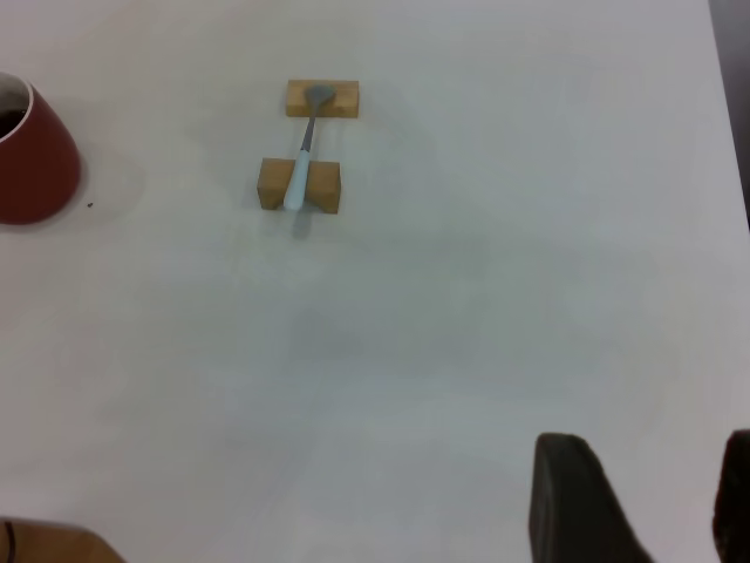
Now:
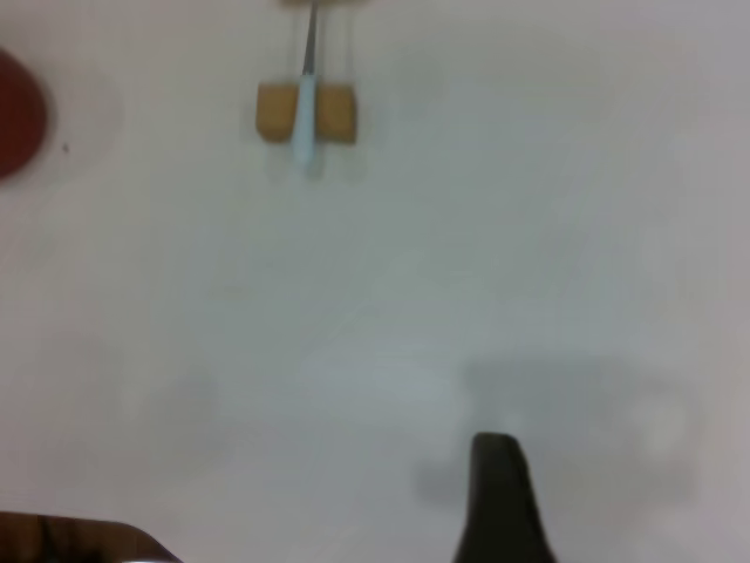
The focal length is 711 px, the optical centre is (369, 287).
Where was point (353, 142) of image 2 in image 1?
[335, 213]
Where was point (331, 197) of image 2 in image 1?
[314, 251]
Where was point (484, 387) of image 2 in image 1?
[442, 407]
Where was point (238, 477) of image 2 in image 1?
[204, 483]
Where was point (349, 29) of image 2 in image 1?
[339, 137]
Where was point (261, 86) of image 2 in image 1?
[265, 159]
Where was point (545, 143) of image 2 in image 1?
[494, 221]
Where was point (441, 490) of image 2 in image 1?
[400, 499]
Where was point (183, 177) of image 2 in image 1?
[188, 231]
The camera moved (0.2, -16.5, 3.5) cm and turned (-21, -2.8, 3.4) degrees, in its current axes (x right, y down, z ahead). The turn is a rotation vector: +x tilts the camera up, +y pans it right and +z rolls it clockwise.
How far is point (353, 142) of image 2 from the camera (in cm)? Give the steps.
Same point in image 1: (335, 213)
Lens distortion: small
Corrected for the turn = (335, 213) rotated by (21, 2.8, -3.4) degrees = (355, -72)
Disparity in y = -72 − 142 = -214 px
Pixels from centre = -72 − 287 = -359 px
Depth = (focal length × move down − pixels from centre × move ahead) / disparity = (711 × (-16.5) − (-359) × 3.5) / (-214) = (-11731.5 − (-1256.5)) / (-214) = -10475 / (-214) = 48.9 cm
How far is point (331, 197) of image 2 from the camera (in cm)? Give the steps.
Same point in image 1: (314, 251)
Lens distortion: small
Corrected for the turn = (314, 251) rotated by (21, 2.8, -3.4) degrees = (335, -25)
Disparity in y = -25 − 197 = -222 px
Pixels from centre = -25 − 287 = -312 px
Depth = (focal length × move down − pixels from centre × move ahead) / disparity = (711 × (-16.5) − (-312) × 3.5) / (-222) = (-11731.5 − (-1092)) / (-222) = -10639.5 / (-222) = 47.9 cm
